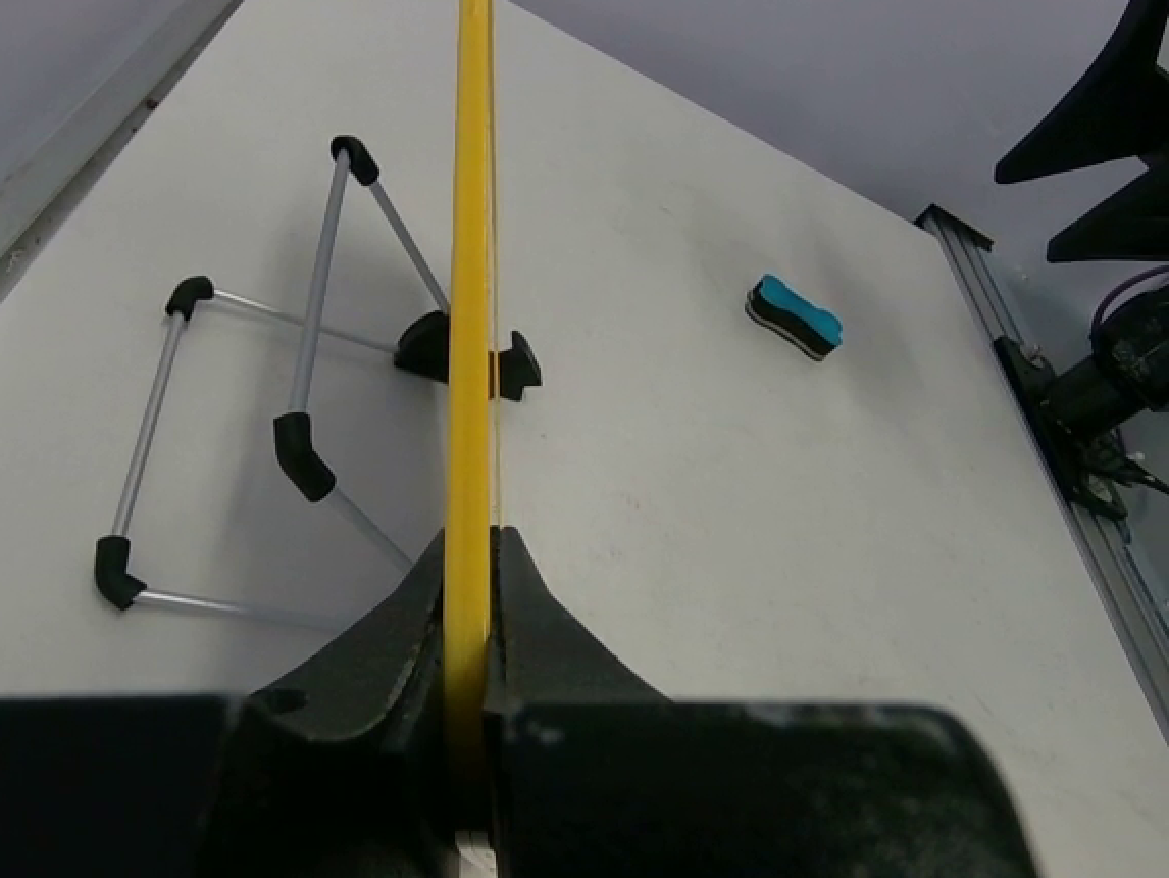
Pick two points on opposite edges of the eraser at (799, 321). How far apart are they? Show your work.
Actual span ~ 7.4 cm
Edges: (751, 290), (836, 346)
Span in the image = sqrt((836 - 751)**2 + (346 - 290)**2) = 102 px
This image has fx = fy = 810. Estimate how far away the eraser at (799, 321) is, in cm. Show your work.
Depth = focal length * actual span / span in the image = 810 * 7.4 / 102 = 58.8 cm
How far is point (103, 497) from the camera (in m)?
0.29
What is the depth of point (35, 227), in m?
0.37
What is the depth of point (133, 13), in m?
0.46
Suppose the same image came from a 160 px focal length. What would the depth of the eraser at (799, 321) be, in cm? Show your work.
Depth = focal length * actual span / span in the image = 160 * 7.4 / 102 = 11.6 cm
